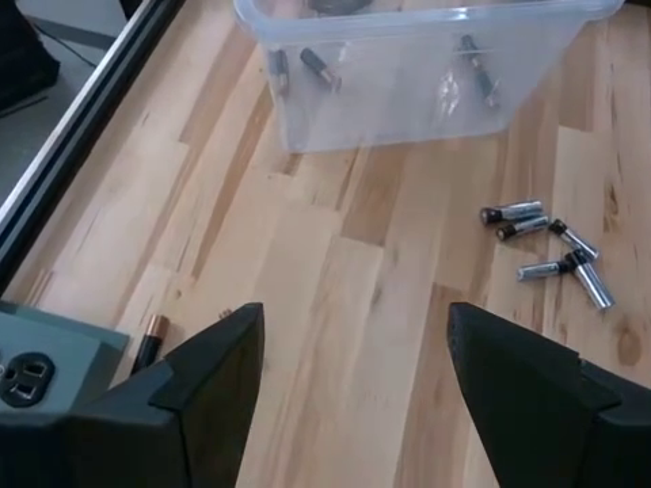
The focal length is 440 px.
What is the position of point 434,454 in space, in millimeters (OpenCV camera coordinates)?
(75, 145, 299)

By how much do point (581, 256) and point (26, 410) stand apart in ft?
1.351

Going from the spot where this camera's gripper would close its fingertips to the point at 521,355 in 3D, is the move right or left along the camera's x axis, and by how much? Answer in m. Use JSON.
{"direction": "right", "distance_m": 0.024}

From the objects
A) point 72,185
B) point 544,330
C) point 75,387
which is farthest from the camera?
point 72,185

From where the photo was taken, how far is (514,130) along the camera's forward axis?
0.420 m

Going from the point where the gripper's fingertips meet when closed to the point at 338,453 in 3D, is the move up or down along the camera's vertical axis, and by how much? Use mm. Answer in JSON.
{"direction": "down", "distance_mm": 123}

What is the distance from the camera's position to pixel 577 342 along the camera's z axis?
0.335m

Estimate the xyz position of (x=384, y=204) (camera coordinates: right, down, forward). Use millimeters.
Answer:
(51, -35, 382)

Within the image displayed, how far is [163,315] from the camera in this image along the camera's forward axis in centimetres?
33.4

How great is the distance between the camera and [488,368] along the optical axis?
8.6 centimetres

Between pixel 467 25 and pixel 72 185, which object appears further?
pixel 72 185

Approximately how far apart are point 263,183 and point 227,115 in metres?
0.085

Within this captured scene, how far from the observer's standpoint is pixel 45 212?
1.188ft

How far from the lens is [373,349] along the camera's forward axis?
0.328 meters

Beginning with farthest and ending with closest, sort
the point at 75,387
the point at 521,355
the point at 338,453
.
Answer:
1. the point at 338,453
2. the point at 75,387
3. the point at 521,355

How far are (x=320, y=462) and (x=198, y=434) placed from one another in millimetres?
262

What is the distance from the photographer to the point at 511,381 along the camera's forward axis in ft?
0.257

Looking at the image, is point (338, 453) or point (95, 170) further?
point (95, 170)

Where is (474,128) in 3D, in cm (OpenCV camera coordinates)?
(13.6, -10.6, 40.4)

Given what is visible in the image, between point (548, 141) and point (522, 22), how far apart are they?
15.4cm

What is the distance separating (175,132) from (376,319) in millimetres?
250

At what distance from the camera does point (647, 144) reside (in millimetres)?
417

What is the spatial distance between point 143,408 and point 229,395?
0.071ft

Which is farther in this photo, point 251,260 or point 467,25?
point 251,260

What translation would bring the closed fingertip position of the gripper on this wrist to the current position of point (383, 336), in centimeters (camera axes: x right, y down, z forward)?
(3.4, 5.0, 22.3)

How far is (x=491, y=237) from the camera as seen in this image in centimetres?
37.1

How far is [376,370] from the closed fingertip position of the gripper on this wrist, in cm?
22.6
